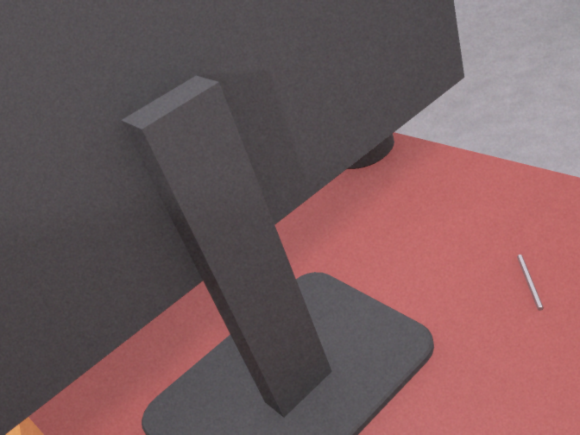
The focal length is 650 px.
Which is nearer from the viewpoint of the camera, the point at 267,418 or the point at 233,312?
the point at 233,312

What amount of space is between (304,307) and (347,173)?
0.319m

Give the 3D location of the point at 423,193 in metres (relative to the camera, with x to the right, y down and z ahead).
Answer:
(0.147, -0.026, 0.709)

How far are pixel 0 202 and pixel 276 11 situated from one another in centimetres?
20.6

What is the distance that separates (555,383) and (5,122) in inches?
16.14

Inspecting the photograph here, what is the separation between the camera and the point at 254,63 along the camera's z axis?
429 millimetres

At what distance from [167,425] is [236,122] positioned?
0.269 meters

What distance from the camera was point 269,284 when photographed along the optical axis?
0.462m

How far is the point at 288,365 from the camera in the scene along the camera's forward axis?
502 millimetres

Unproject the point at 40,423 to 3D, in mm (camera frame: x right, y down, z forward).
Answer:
(-227, 188, 607)

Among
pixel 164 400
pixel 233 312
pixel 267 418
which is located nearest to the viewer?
pixel 233 312

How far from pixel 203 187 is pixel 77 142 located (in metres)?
0.076

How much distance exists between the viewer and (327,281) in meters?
0.628

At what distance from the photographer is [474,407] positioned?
484 mm

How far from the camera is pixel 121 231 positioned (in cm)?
40.5

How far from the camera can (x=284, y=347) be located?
1.616 feet

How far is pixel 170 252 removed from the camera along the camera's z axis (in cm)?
43.3

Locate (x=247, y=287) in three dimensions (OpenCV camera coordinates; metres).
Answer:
(-0.029, 0.048, 0.450)

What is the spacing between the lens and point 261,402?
53.6 centimetres

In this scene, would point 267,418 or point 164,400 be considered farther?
point 164,400

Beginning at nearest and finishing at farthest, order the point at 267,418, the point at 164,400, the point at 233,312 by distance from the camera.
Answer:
1. the point at 233,312
2. the point at 267,418
3. the point at 164,400
